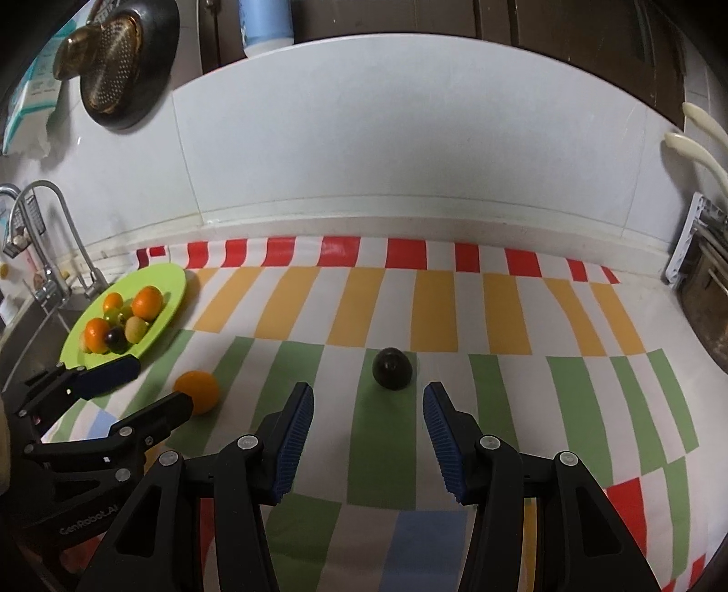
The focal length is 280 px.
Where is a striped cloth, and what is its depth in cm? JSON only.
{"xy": [532, 342], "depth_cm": 20.4}
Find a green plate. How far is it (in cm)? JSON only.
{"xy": [168, 276], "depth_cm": 28.7}
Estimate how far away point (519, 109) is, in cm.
19.8
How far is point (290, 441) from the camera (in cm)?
8.4
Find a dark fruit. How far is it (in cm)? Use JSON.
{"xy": [392, 366], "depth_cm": 17.3}
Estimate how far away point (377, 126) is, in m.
0.24
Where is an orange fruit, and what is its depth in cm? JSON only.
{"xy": [198, 385], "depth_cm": 16.1}
